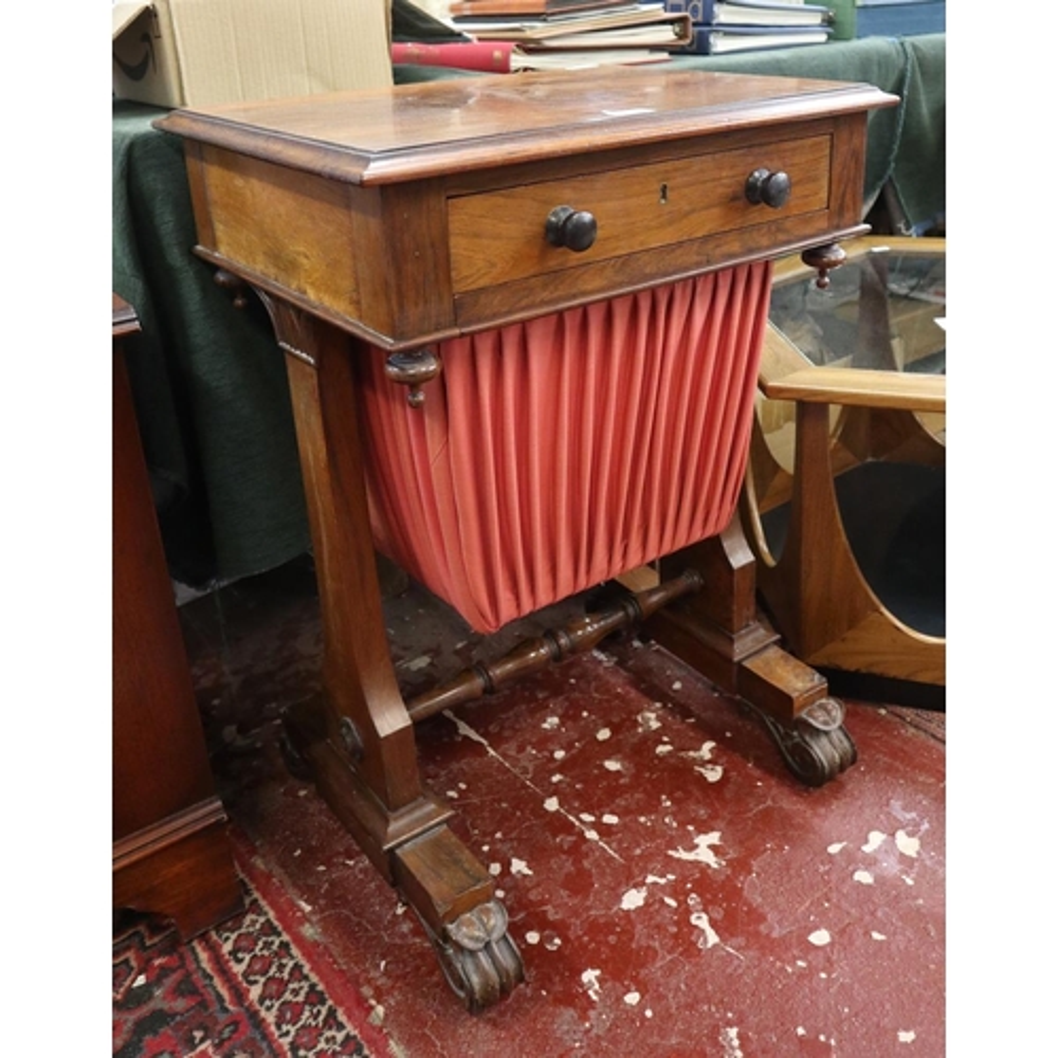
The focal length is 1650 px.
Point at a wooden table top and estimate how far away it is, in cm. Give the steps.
Position in the image: (506, 119)
Endpoints: (157, 125), (887, 94)
Size in pixels = sqrt((887 - 157)**2 + (125 - 94)**2) = 731 px
Actual size ~ 58.2 cm
Depth = focal length * actual size / size in pixels = 1650 * 58.2 / 731 = 131.4 cm
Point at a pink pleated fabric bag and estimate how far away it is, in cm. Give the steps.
Position in the image: (566, 445)
Endpoints: (375, 542), (760, 343)
Size in pixels = sqrt((760 - 375)**2 + (542 - 343)**2) = 433 px
Actual size ~ 38.5 cm
Depth = focal length * actual size / size in pixels = 1650 * 38.5 / 433 = 146.7 cm
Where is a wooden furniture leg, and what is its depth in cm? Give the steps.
Position in the image: (369, 688)
Endpoints: (280, 301), (470, 1006)
Size in pixels = sqrt((470 - 280)**2 + (1006 - 301)**2) = 730 px
Actual size ~ 66.0 cm
Depth = focal length * actual size / size in pixels = 1650 * 66.0 / 730 = 149.2 cm
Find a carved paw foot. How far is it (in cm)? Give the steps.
Position in the image: (479, 957)
Endpoints: (477, 908), (483, 1008)
Size in pixels = sqrt((483 - 477)**2 + (1008 - 908)**2) = 100 px
Actual size ~ 8.7 cm
Depth = focal length * actual size / size in pixels = 1650 * 8.7 / 100 = 143.5 cm
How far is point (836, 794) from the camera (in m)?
1.672
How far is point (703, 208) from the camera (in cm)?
135.3
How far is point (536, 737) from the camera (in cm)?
178.4
